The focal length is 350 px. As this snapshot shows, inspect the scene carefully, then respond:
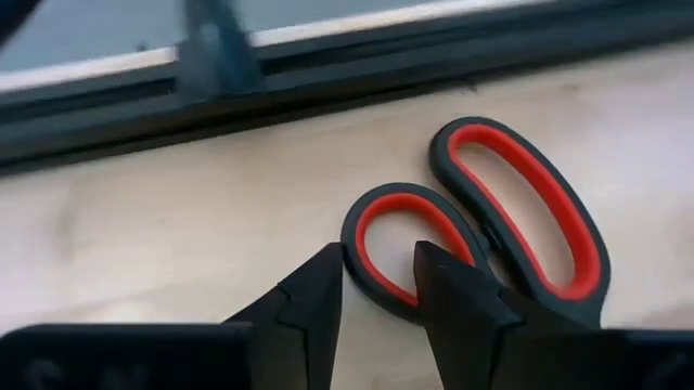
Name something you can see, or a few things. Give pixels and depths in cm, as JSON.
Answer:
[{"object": "red-handled scissors", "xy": [510, 217], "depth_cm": 11.0}]

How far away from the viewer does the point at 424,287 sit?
95mm

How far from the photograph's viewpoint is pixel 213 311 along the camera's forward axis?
0.329 feet

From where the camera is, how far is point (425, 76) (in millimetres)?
120

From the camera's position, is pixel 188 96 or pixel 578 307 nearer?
pixel 578 307

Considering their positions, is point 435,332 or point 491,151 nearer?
point 435,332

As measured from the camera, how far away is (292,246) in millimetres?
105

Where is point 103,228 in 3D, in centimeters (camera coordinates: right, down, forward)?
(-7.7, 0.9, 10.9)

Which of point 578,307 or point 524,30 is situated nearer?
point 578,307

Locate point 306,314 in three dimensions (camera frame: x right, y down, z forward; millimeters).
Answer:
(-8, 21, 63)

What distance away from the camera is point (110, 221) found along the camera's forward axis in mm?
109

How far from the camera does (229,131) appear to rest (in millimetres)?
117

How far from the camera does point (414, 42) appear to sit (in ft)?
0.39

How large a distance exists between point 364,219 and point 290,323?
4.8cm

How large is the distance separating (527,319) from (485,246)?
4.4 cm

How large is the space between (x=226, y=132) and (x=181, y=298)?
0.177 ft

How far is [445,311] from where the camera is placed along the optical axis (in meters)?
0.08

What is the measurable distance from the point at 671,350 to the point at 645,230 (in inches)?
3.80
